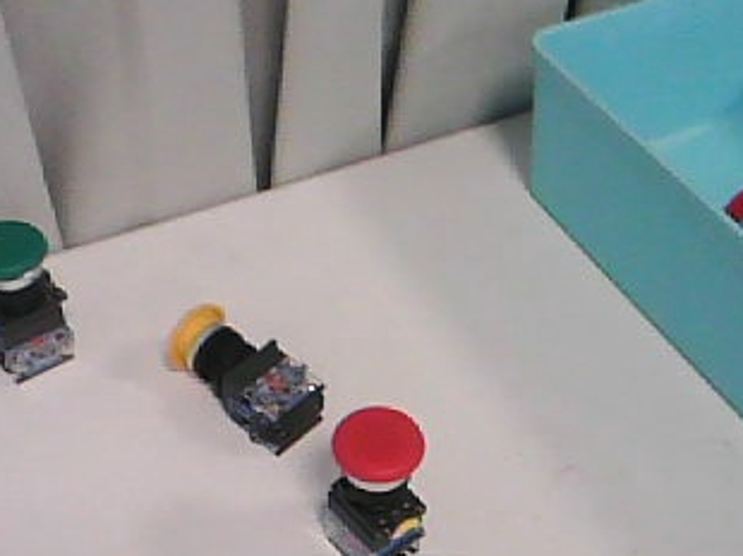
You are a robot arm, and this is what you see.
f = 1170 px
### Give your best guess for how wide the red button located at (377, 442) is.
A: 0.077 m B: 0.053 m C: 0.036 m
C: 0.036 m

